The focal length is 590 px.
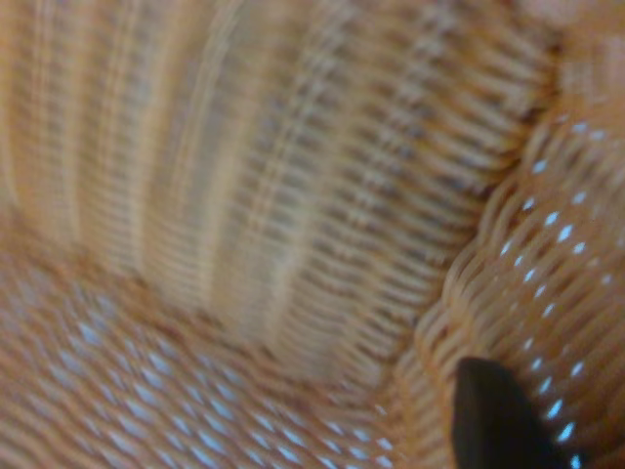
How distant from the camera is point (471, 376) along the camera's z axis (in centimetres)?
11.4

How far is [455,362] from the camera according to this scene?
0.12 metres

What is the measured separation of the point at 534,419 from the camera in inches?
3.81

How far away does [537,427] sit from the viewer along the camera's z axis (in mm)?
95

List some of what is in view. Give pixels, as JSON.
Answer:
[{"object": "orange weave", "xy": [245, 195]}]

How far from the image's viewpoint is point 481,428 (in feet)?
0.31

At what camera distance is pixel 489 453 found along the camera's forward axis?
0.287ft
